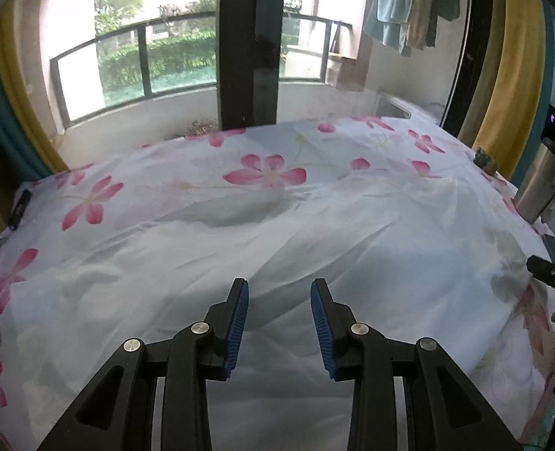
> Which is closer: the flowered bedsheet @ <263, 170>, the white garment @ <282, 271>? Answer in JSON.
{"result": "white garment"}
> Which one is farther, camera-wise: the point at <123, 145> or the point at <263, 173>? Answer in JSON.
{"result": "point at <123, 145>"}
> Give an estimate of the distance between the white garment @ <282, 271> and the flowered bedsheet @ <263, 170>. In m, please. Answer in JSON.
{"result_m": 0.162}
